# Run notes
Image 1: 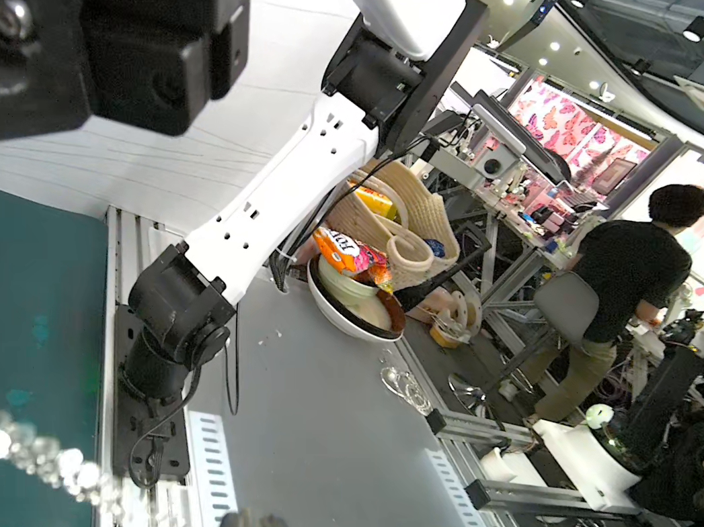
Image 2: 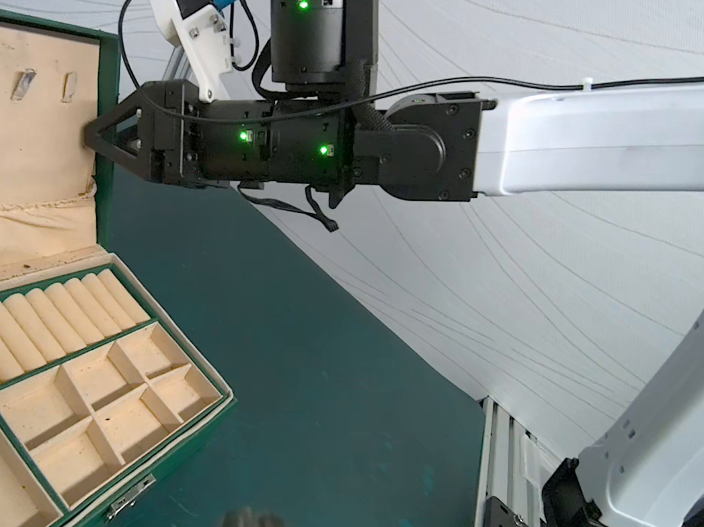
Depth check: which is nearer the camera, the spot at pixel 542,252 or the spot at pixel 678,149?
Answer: The spot at pixel 678,149.
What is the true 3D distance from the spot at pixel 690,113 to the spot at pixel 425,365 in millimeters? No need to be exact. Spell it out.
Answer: Four hundred eighty-four millimetres.
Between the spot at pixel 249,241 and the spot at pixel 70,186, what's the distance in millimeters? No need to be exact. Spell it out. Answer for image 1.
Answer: Three hundred seventy millimetres.
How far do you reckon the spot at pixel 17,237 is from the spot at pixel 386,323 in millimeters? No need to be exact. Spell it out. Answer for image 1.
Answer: Five hundred ninety-two millimetres.
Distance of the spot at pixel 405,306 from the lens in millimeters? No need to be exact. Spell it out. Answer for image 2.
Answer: Seven hundred sixty-seven millimetres.
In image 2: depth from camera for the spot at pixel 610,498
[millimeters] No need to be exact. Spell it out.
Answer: Four hundred one millimetres.
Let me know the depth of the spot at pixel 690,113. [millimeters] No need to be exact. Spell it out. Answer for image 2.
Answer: Two hundred ninety-five millimetres.
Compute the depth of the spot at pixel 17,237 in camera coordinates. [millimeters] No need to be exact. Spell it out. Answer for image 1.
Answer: Four hundred sixty-four millimetres.
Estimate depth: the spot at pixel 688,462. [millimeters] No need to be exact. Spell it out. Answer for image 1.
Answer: Seven hundred ninety-one millimetres.
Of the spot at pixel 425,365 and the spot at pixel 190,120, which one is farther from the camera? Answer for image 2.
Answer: The spot at pixel 425,365.
